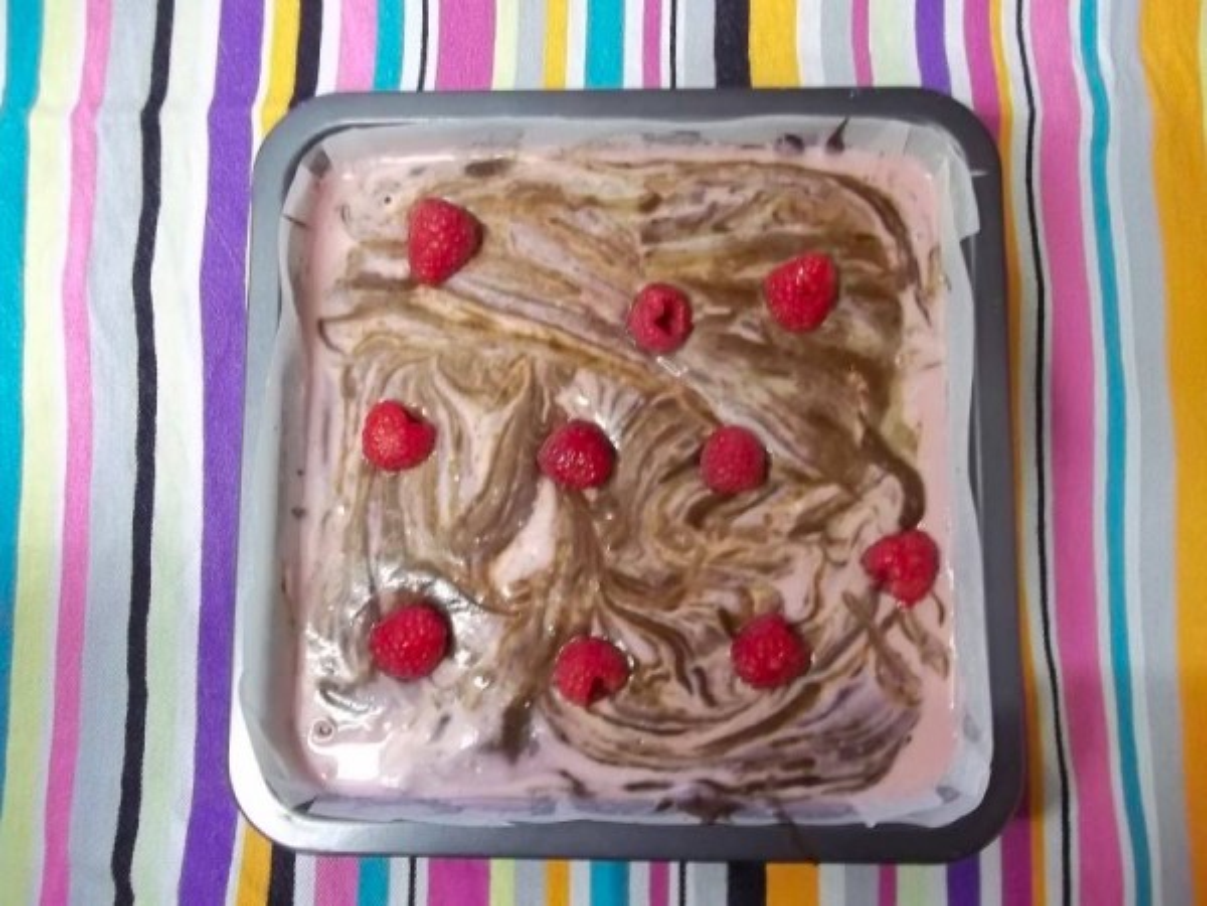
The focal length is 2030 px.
Q: distance camera the square baking pan at 616,832
In meters, please. No need to be exact.
A: I'd estimate 0.59 meters.
Q: What's the distance from my viewpoint to the fresh raspberry at 439,240? In meters, please. No need to be exact.
A: About 0.61 meters.
Q: Find the distance between the raspberry ripple cheesecake brownie and the camera. In meters, please. No need to be exact.
A: Its depth is about 0.62 meters.
Q: The fresh raspberry at 439,240 to the raspberry ripple cheesecake brownie at 624,482, how far? In meters, please. No need to be exact.
A: About 0.09 meters apart.
Q: Is the point at 155,741 out past 0.5 meters from the camera?
A: yep
